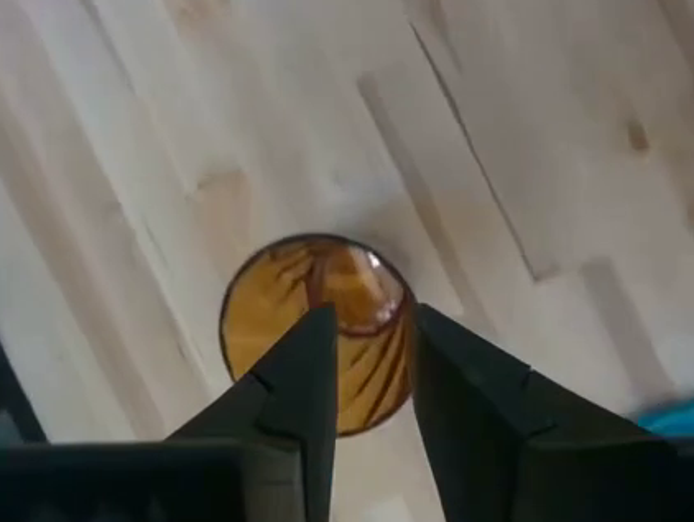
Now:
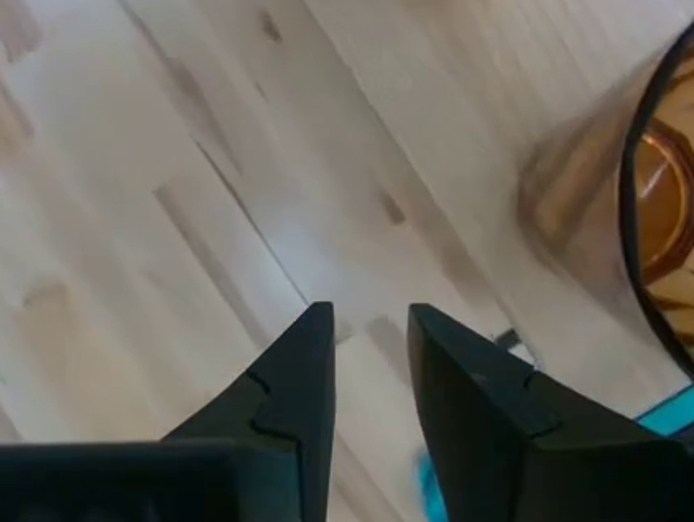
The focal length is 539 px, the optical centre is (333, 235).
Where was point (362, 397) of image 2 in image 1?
[557, 345]
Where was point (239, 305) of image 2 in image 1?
[432, 220]
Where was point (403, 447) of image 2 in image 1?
hidden
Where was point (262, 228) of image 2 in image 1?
[473, 136]
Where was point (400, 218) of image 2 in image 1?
[644, 145]
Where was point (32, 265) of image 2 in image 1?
[210, 147]
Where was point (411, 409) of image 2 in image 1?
[614, 367]
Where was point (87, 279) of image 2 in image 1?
[268, 169]
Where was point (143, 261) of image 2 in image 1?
[332, 157]
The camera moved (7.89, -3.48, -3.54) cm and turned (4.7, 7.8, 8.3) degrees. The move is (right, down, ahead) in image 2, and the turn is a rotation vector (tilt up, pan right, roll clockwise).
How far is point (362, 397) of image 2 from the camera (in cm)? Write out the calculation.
Same point in image 1: (557, 345)
Lens distortion: small
With the camera's turn undone = (557, 345) rotated by (-4.7, -7.8, -8.3) degrees = (494, 358)
Shift in x = 494 - 362 = 132 px
Pixels from centre = 494 - 333 = 161 px
Depth = (focal length * move right - pixels from centre * move ahead) / shift = (539 * 7.89 - 161 * (-3.54)) / 132 = (4252.71 - (-569.94)) / 132 = 4822.65 / 132 = 36.5 cm
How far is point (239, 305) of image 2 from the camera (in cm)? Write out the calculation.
Same point in image 1: (432, 220)
Lens distortion: small
With the camera's turn undone = (432, 220) rotated by (-4.7, -7.8, -8.3) degrees = (358, 255)
Shift in x = 358 - 239 = 119 px
Pixels from centre = 358 - 333 = 25 px
Depth = (focal length * move right - pixels from centre * move ahead) / shift = (539 * 7.89 - 25 * (-3.54)) / 119 = (4252.71 - (-88.5)) / 119 = 4341.21 / 119 = 36.5 cm
